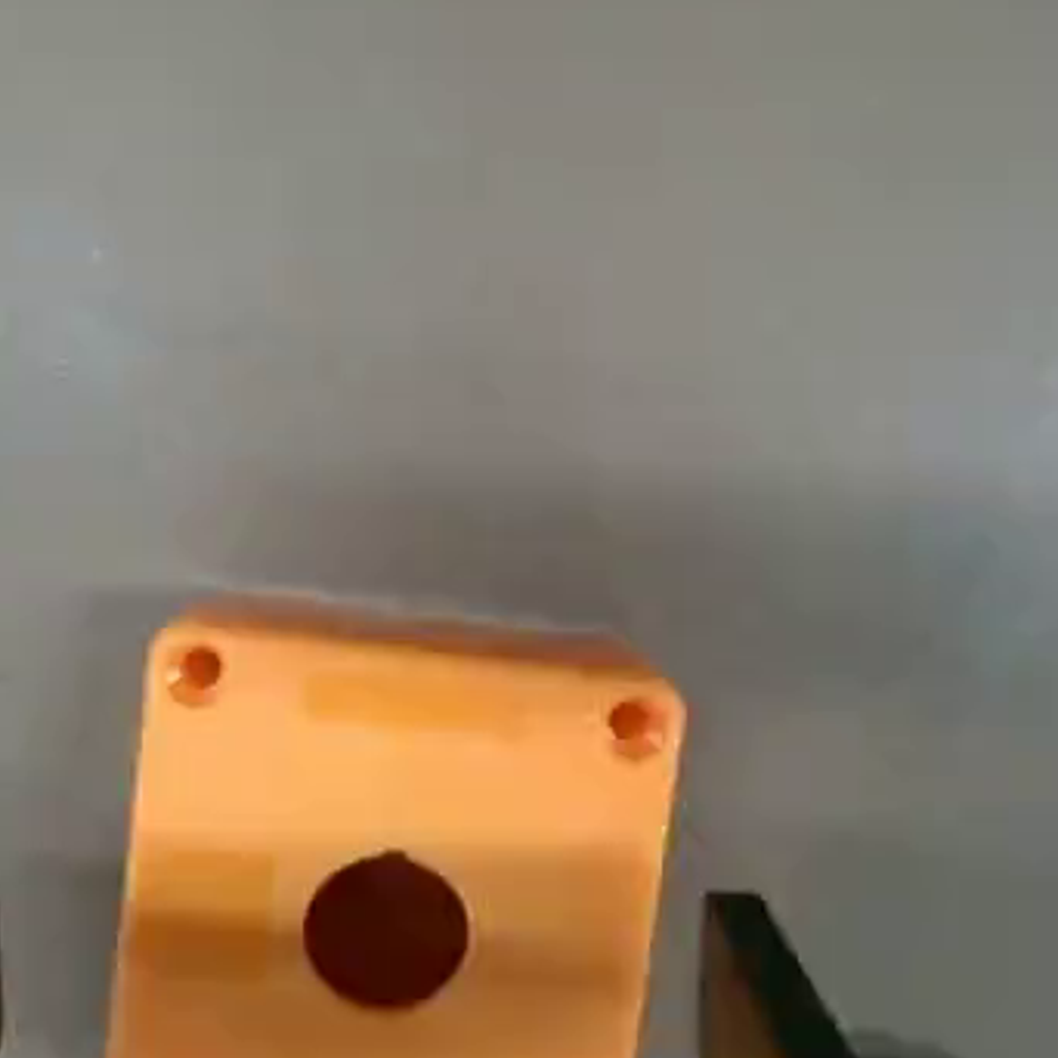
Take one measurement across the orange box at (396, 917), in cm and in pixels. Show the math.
Actual span: about 6.9 cm
Edge pixels: (124, 889), (647, 943)
Span in the image = sqrt((647 - 124)^2 + (943 - 889)^2) = 526 px
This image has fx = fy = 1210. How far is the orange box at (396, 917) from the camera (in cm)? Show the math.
Distance from the camera = focal length * actual span / span in the image = 1210 * 6.9 / 526 = 15.9 cm
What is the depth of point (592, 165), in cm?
18.4
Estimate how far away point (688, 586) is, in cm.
18.8
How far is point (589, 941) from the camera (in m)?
0.158
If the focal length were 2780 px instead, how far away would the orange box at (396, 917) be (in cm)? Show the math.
Distance from the camera = focal length * actual span / span in the image = 2780 * 6.9 / 526 = 36.5 cm
